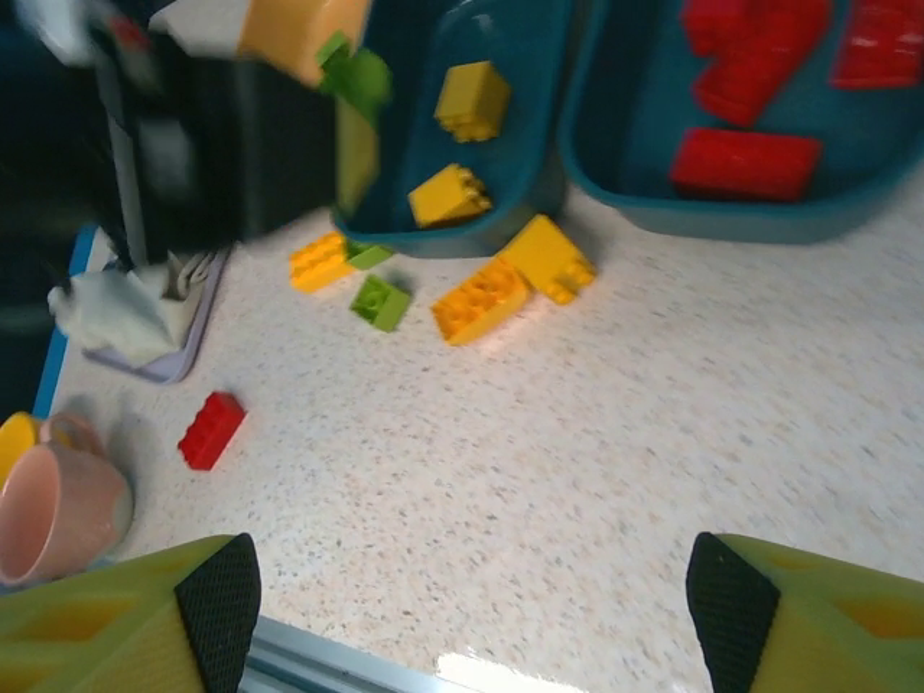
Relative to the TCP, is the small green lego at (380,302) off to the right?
no
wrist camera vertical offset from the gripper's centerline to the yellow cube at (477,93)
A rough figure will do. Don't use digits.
up: six centimetres
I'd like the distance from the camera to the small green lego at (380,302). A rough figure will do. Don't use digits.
forty centimetres
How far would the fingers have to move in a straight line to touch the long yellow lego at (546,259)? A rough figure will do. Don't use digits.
twenty-five centimetres
